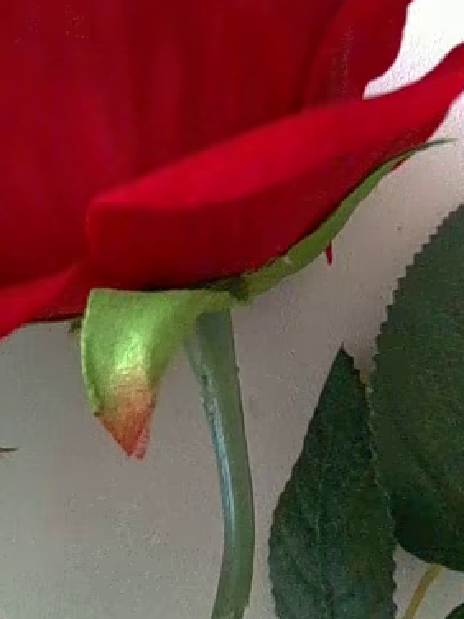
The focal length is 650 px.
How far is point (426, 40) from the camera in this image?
0.443ft

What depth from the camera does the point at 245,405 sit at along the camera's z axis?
13.2 centimetres

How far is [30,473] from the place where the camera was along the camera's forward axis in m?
0.134

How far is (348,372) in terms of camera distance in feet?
0.422

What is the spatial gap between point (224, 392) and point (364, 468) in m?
0.032

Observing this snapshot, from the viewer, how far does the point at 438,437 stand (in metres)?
0.125

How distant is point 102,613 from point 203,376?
0.052 meters

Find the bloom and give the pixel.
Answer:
[129, 30]

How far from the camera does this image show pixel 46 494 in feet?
0.439

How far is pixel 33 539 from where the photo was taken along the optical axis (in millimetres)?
133

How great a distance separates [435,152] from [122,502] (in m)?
0.097

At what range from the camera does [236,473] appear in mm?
132

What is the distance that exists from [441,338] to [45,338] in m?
0.081

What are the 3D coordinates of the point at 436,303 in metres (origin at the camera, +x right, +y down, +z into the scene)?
(0.041, -0.001, 0.129)

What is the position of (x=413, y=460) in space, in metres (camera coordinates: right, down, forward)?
(0.036, 0.030, 0.125)
